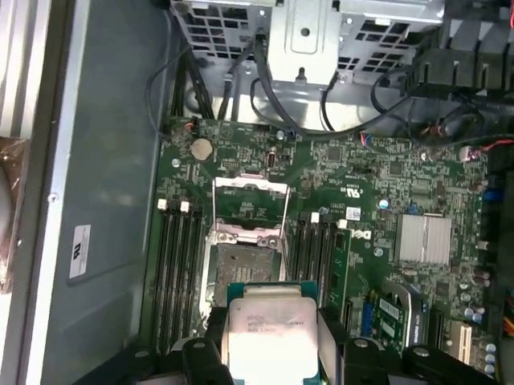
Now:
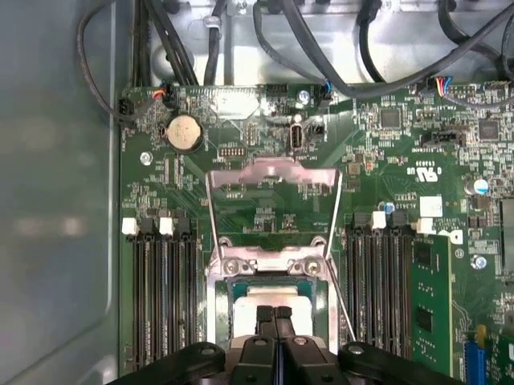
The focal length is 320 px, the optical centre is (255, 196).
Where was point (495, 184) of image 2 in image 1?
[396, 203]
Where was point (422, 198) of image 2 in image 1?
[348, 208]
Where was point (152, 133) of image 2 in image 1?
[181, 147]
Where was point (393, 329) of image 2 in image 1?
[319, 287]
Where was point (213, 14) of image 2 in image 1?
[229, 72]
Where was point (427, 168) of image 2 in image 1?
[354, 188]
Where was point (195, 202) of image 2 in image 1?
[203, 194]
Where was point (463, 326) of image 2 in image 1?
[364, 291]
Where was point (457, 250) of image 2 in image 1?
[366, 243]
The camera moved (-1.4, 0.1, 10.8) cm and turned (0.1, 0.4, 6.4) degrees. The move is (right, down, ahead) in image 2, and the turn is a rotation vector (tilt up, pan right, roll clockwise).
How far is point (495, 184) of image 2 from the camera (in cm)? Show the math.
In image 1: (396, 203)
Lens distortion: small
Corrected for the turn = (396, 203) rotated by (-0.1, -0.4, -6.4) degrees = (393, 188)
Parallax in x = 393 - 495 = -102 px
Pixels from centre = 393 - 255 = 138 px
Depth = (focal length * move right - pixels from centre * move ahead) / parallax = (320 * (-1.4) - 138 * 10.8) / (-102) = (-448 - 1490.4) / (-102) = -1938.4 / (-102) = 19.0 cm
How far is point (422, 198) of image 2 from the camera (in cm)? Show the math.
In image 1: (348, 208)
Lens distortion: small
Corrected for the turn = (348, 208) rotated by (-0.1, -0.4, -6.4) degrees = (346, 198)
Parallax in x = 346 - 422 = -76 px
Pixels from centre = 346 - 255 = 91 px
Depth = (focal length * move right - pixels from centre * move ahead) / parallax = (320 * (-1.4) - 91 * 10.8) / (-76) = (-448 - 982.8) / (-76) = -1430.8 / (-76) = 18.8 cm
